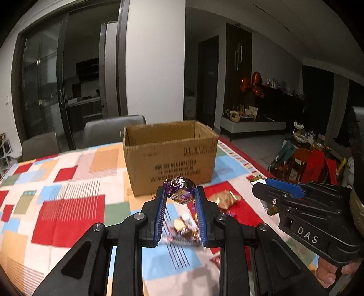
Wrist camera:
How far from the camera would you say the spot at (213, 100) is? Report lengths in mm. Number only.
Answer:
2797
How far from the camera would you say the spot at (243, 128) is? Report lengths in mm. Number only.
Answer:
2350
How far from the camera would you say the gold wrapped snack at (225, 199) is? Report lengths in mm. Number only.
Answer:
306
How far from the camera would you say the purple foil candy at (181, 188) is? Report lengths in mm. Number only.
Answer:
126
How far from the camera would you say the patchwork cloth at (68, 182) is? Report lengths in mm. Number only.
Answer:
375
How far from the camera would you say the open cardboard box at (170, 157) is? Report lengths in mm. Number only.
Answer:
325
